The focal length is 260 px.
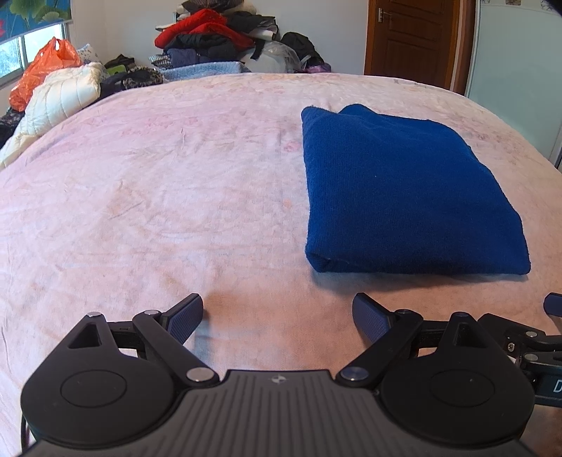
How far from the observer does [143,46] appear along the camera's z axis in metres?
1.880

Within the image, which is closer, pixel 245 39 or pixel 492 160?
pixel 492 160

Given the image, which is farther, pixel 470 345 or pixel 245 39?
pixel 245 39

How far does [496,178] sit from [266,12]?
2.323 meters

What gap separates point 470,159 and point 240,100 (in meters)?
0.404

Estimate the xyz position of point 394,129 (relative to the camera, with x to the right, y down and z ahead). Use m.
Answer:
(0.137, -0.121, 0.263)

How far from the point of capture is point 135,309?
150 mm

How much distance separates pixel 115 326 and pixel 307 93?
0.532m

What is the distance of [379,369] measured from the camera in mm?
61

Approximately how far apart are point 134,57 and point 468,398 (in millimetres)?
3084

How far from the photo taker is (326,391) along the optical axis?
5.4 centimetres

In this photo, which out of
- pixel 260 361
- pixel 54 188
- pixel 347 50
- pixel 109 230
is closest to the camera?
pixel 260 361

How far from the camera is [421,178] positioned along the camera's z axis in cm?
19.5

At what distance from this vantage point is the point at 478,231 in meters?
0.161

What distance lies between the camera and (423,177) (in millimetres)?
196

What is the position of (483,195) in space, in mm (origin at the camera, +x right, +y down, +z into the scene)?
(182, -34, 176)

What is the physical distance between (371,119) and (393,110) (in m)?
0.195

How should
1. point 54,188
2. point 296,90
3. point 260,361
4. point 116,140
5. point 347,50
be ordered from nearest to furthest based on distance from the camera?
1. point 260,361
2. point 54,188
3. point 116,140
4. point 296,90
5. point 347,50

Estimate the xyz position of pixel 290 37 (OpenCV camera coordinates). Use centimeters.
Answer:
(11.8, -162.7, 172.3)

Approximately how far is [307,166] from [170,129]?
0.268m

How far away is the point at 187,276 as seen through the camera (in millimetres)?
170

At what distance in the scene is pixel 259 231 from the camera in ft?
0.651

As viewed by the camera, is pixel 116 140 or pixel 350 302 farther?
pixel 116 140
